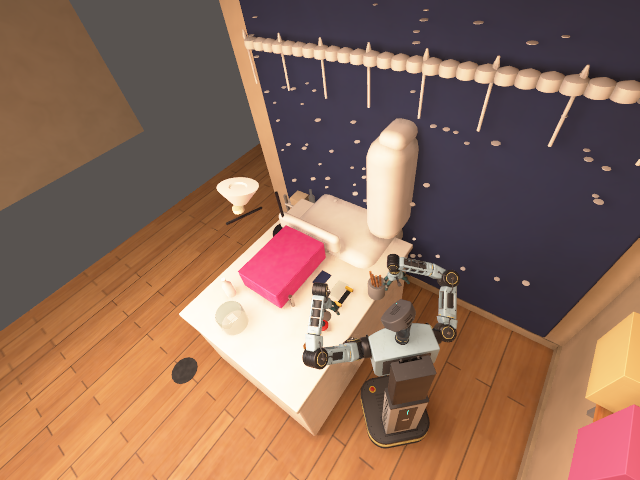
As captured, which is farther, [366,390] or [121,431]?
[121,431]

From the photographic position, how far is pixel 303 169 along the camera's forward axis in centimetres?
289.2

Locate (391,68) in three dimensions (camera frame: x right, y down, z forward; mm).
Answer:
(403, -967, 1781)

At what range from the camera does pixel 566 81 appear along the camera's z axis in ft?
4.21

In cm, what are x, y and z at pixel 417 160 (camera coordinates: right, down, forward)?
(64.2, -52.3, 208.1)

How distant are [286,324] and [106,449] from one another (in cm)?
188.8

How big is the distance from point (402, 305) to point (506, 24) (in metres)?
1.29

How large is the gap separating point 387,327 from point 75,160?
20.937 feet

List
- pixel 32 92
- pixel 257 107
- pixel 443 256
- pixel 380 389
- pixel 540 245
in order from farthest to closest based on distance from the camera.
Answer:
pixel 32 92 > pixel 257 107 > pixel 443 256 > pixel 380 389 > pixel 540 245

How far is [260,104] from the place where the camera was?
9.334 ft

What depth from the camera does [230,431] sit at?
2514 mm

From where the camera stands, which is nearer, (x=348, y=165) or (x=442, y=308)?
(x=442, y=308)

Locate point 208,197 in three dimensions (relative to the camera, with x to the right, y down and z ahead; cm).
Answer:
(-161.1, -61.4, 456.6)

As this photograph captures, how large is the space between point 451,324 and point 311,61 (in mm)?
1816

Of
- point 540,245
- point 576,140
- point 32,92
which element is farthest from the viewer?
point 32,92

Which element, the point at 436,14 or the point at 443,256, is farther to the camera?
the point at 443,256

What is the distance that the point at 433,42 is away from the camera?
1.57m

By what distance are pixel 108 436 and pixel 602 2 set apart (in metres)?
3.98

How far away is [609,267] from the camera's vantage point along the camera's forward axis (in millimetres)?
1779

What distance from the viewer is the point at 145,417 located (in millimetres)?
2660

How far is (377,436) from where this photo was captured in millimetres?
2165

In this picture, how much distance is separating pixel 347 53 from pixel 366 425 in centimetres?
245.5

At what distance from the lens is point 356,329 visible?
6.909 ft
